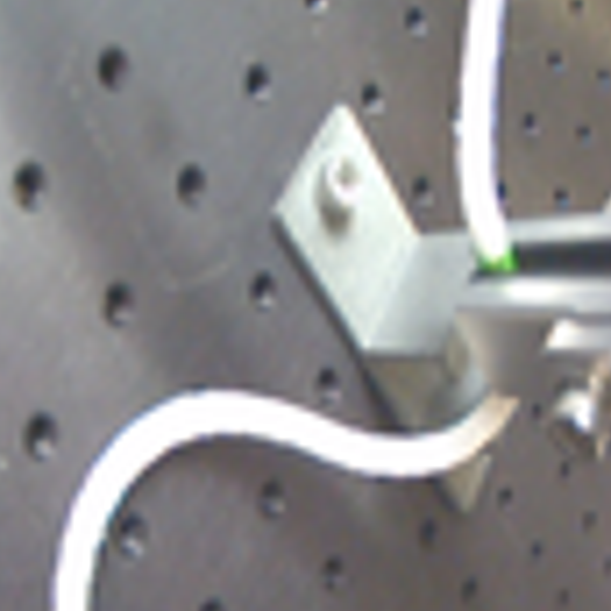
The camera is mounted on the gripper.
Relative to the camera, is the spot at pixel (159,387) nearer than the spot at pixel (550,536)?
A) No
B) Yes
Answer:
B
Is the fixture located at (358,209) farther from the camera than the spot at pixel (95,507), or is it the other way around?
A) the fixture located at (358,209)
B) the spot at pixel (95,507)
Answer:
A
quick q: the spot at pixel (223,436) farther from cam than the spot at pixel (543,472)?
A) Yes
B) No
Answer:
B
Is the spot at pixel (245,195) at a shallower depth than the spot at pixel (39,543)?
A) Yes
B) No
Answer:
B
What distance is there between the spot at pixel (550,536) and the fixture located at (358,209)?
A) 35.0 centimeters
B) 11.8 centimeters
C) 20.4 centimeters
Answer:
B
In three-dimensional space, how far apart are the spot at pixel (543,472) and the spot at pixel (95,507)?
A) 7.5 centimeters
B) 15.4 centimeters
Answer:
B
